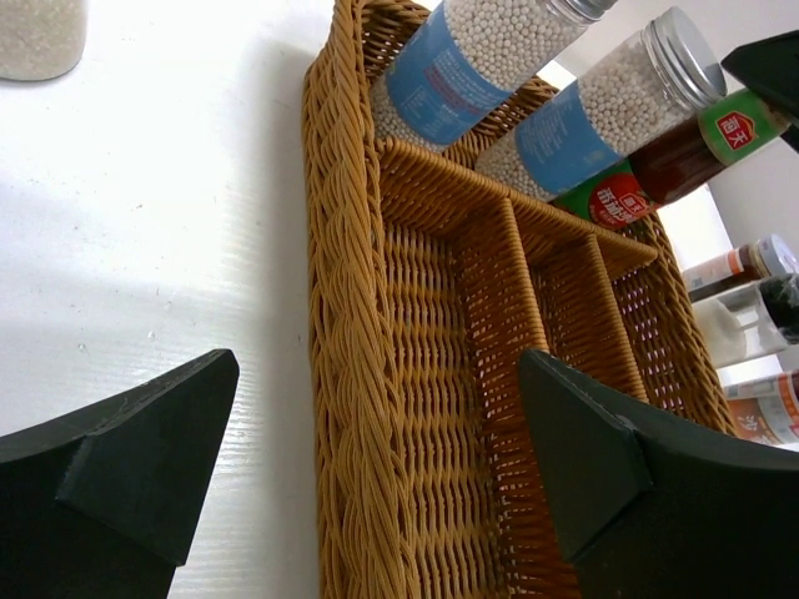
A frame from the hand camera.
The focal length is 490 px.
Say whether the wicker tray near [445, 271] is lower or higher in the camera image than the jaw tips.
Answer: Higher
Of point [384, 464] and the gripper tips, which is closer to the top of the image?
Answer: The gripper tips
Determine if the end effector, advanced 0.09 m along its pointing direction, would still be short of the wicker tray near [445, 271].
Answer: Yes
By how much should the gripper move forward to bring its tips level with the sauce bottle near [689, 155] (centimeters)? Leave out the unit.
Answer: 18.3
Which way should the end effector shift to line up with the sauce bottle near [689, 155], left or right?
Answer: right
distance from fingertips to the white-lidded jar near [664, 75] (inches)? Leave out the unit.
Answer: 9.2
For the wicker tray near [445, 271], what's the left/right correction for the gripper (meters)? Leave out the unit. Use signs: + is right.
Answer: +0.039
